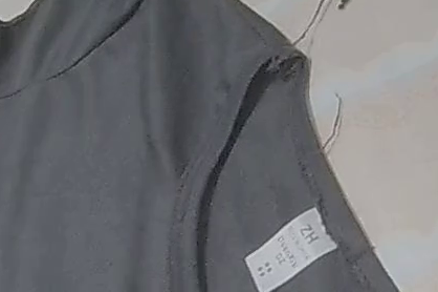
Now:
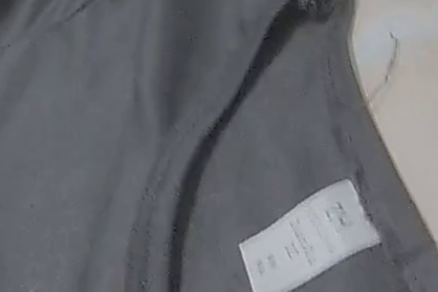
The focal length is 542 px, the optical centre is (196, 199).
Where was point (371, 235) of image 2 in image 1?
[330, 244]
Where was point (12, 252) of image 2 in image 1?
[68, 274]
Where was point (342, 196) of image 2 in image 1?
[310, 219]
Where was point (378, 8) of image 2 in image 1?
[326, 71]
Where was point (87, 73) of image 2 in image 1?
[101, 121]
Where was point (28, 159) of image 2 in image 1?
[65, 197]
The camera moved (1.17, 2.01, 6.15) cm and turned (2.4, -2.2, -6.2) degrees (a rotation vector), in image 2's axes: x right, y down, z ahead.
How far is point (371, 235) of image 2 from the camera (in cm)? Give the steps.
In image 1: (330, 244)
Lens distortion: too large to triangulate
Depth by eye ≈ 11.4 cm
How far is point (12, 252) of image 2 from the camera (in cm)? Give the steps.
In image 1: (68, 274)
Lens distortion: too large to triangulate
Depth by eye ≈ 18.6 cm
